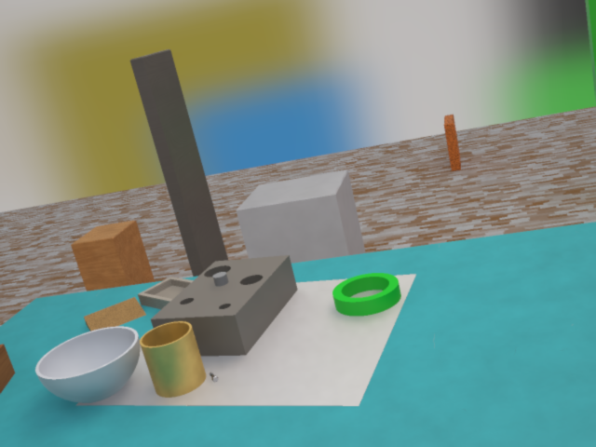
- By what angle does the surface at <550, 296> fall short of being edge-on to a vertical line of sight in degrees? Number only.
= 90
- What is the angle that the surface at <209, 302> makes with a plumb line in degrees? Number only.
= 90
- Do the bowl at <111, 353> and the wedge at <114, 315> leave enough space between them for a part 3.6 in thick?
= Yes
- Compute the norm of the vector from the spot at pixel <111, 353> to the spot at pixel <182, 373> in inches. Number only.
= 7.1
